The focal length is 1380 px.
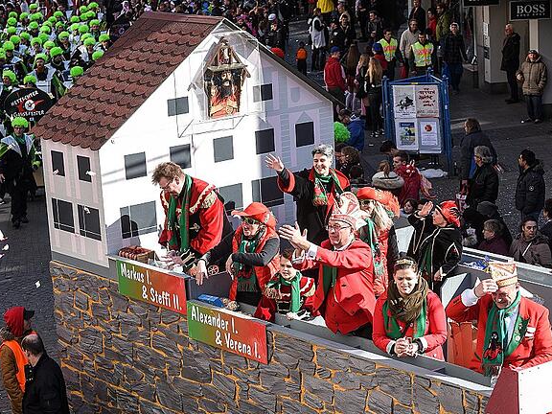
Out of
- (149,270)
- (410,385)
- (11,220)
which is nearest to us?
(410,385)

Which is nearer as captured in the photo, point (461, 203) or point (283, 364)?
point (283, 364)

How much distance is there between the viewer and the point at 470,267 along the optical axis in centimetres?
1067

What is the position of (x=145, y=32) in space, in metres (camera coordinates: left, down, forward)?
(1.19, -1.60, 12.61)

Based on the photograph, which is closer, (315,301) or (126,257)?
(315,301)

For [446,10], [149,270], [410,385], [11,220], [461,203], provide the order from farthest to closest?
1. [446,10]
2. [11,220]
3. [461,203]
4. [149,270]
5. [410,385]

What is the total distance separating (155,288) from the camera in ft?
36.6

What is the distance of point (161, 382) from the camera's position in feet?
37.5

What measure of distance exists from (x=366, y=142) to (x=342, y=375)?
556 inches

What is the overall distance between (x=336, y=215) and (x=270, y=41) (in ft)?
79.1

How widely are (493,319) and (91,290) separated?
479cm

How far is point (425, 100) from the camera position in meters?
20.1

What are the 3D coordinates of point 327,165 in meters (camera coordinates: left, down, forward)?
(-0.42, -0.34, 11.30)

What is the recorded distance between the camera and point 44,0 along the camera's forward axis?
45063 millimetres

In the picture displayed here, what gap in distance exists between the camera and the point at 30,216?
20.8 m

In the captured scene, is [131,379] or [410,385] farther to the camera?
[131,379]

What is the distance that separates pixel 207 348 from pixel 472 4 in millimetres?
14690

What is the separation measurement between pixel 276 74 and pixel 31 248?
298 inches

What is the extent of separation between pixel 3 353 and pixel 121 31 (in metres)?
24.8

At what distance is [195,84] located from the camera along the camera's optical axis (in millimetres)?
11849

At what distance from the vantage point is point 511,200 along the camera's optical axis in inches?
707

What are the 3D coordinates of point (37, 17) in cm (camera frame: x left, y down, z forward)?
(638, -507, 3711)

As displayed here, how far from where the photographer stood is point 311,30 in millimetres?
31257
